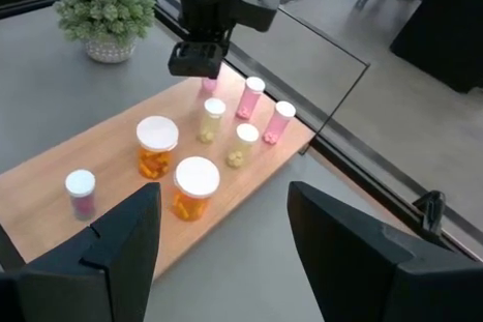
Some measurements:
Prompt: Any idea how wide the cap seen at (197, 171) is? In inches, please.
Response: Approximately 1.8in

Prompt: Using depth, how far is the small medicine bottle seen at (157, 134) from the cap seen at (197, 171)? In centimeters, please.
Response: Approximately 5.9cm

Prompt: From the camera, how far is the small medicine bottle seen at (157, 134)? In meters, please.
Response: Approximately 0.356m

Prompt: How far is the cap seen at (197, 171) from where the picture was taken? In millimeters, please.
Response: Approximately 339mm

